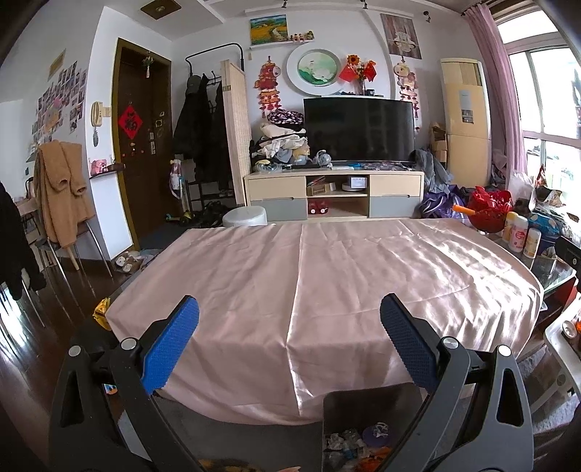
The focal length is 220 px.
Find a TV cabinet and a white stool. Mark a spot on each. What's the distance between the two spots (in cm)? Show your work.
TV cabinet: pixel (334, 192), depth ≈ 180.7 cm
White stool: pixel (245, 216), depth ≈ 150.1 cm
Offset across the image ≈ 70.3 cm
Depth offset = 180.7 − 150.1 = 30.6 cm
Distance = √(offset across the image² + depth offset²) = √(70.3² + 30.6²) = 76.7 cm
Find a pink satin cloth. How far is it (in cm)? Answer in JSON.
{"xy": [327, 276], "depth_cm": 45.9}
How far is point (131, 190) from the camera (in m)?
1.819
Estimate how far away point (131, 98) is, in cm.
156.5
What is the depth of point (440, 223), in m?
0.680
